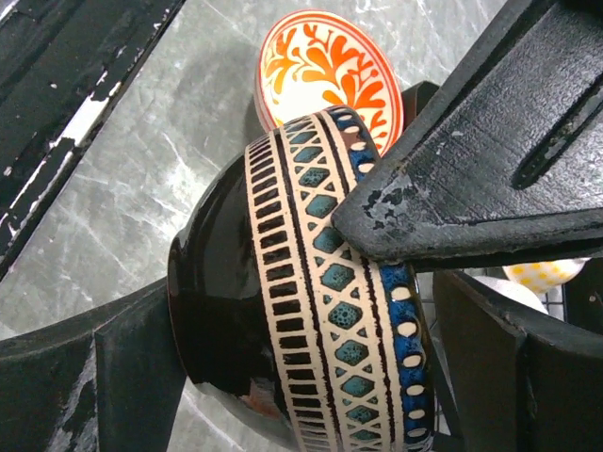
- Robot, how far forward along the tool axis is the bowl at <324, 68> from your fingertips?
(1) 31.8 centimeters (2) 20.8 centimeters
- 2
